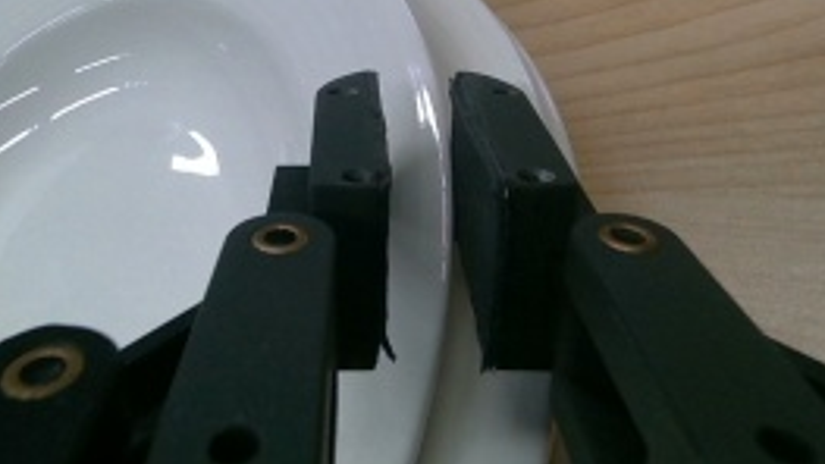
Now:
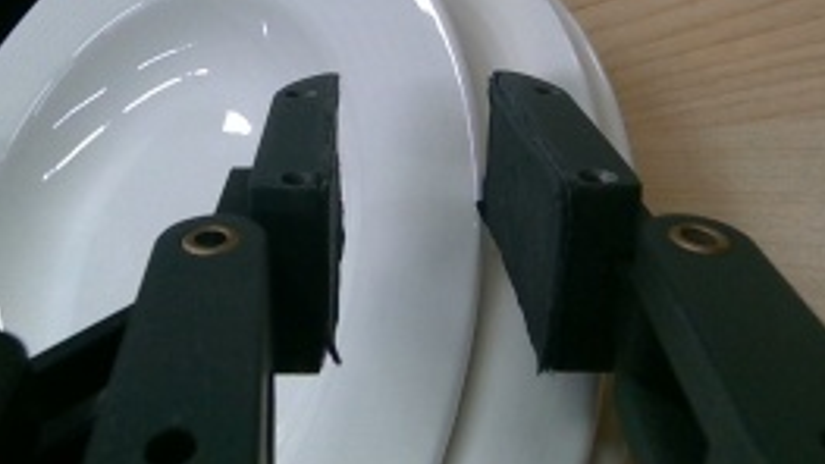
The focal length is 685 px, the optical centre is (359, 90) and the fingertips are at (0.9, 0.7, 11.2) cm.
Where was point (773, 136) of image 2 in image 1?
[658, 208]
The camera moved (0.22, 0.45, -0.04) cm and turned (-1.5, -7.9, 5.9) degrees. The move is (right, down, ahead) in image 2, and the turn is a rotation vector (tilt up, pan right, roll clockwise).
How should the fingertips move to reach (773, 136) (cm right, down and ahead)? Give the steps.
Same point in image 1: (658, 208)
Lens distortion: small
Corrected for the turn = (658, 208) rotated by (1.5, 7.9, -5.9) degrees = (788, 159)
Shift in y = 159 - 136 = 23 px
Pixels from centre = 159 - 90 = 69 px
Depth = (focal length * move down - pixels from centre * move ahead) / shift = (685 * 0.45 - 69 * (-0.04)) / 23 = (308.25 - (-2.76)) / 23 = 311.01 / 23 = 13.5 cm
Right of the camera = (x - centre x) * depth / focal length = (773 - 359) * 13.5 / 685 = 8.2 cm
Down from the camera = (y - centre y) * depth / focal length = (136 - 90) * 13.5 / 685 = 0.9 cm
Offset = (right, down, depth) - fingertips = (8.2, 0.9, 13.5) - (0.9, 0.7, 11.2) = (7.3, 0.2, 2.3) cm
Between the fingers? no
